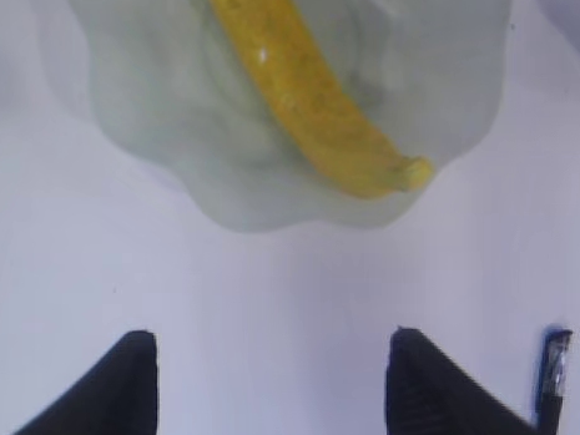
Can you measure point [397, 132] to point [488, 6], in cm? They're about 8.8 cm apart.
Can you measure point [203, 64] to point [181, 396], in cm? They're about 18.5 cm apart.
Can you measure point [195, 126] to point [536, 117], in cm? They're about 20.2 cm apart.
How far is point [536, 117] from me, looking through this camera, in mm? The camera is 374 mm from point [536, 117].
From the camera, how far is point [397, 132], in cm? 35.6 cm, roughly.
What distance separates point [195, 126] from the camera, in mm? 339 mm, roughly.
